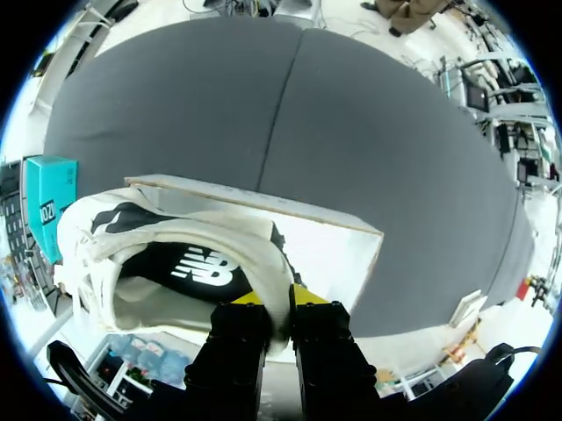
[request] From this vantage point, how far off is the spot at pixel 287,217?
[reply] Looks like 21.4 cm.
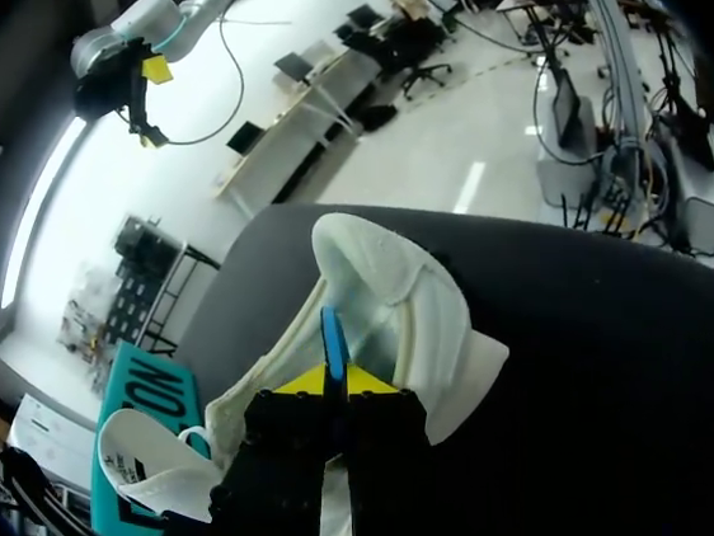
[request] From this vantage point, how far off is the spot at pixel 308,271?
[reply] Looks like 32.7 cm.
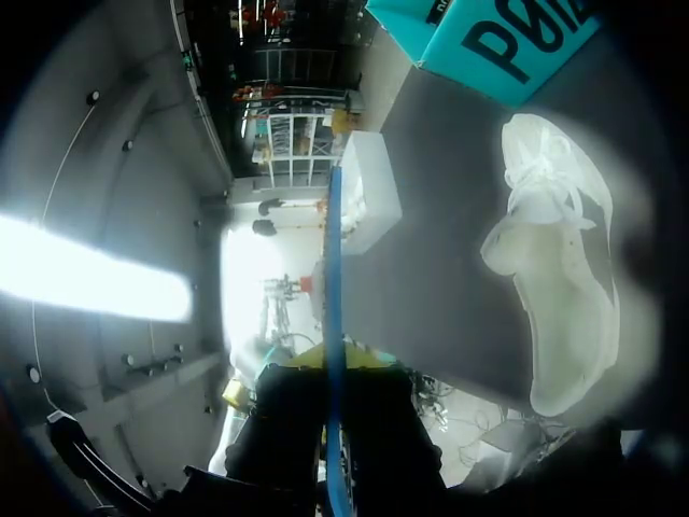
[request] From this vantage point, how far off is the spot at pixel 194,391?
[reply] Looks like 309.3 cm.
